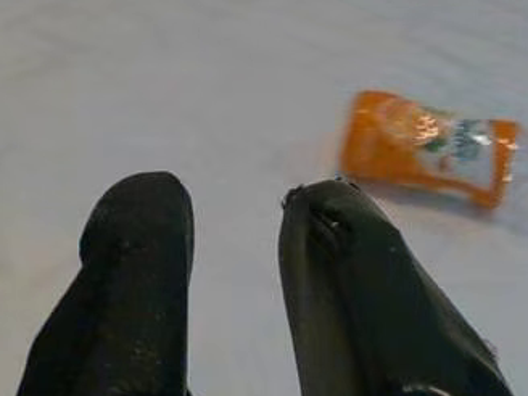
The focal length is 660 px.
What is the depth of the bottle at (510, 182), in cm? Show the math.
True size ~ 5.6 cm
Edge pixels: (499, 221), (526, 130)
Size in pixels = sqrt((526 - 499)**2 + (221 - 130)**2) = 95 px
Depth = focal length * true size / size in pixels = 660 * 5.6 / 95 = 38.9 cm
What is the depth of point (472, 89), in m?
0.503
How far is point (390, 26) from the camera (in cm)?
58.7
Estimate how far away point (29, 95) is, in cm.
52.7
